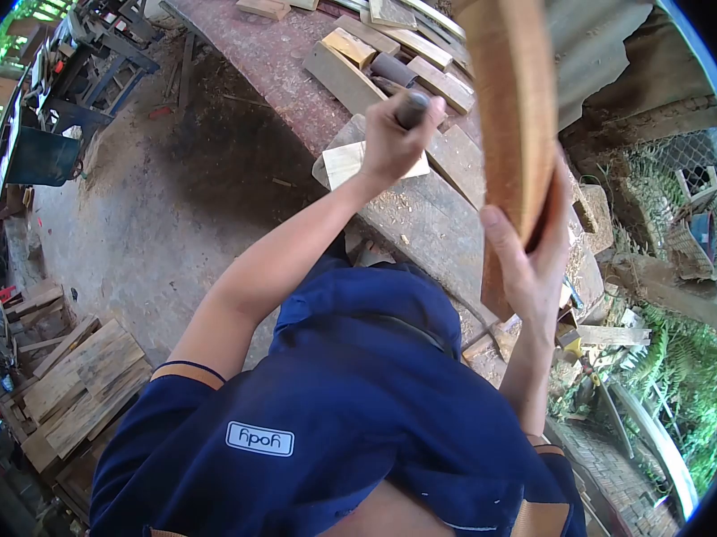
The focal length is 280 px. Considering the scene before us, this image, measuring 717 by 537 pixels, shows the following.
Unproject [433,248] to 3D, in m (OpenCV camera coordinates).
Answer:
(0.133, -0.036, 0.480)

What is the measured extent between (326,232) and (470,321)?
501mm

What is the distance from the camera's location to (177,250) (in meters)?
1.225

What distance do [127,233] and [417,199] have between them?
1.667 meters

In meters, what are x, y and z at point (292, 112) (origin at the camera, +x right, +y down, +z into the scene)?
(-0.158, -0.384, 0.582)

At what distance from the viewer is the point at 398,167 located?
271 mm

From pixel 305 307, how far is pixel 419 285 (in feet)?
0.534

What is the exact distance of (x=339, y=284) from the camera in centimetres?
37.6

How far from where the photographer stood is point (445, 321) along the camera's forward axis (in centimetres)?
37.0

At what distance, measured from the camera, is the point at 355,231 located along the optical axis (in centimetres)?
124.8

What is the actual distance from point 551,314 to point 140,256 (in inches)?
69.72

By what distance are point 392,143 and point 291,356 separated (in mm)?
220

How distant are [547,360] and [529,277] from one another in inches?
4.36

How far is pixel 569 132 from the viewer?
1111 mm

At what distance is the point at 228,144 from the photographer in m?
1.176

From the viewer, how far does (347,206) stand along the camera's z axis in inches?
11.38

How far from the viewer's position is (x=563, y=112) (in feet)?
2.485

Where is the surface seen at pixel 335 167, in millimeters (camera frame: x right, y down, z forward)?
(-38, -173, 449)
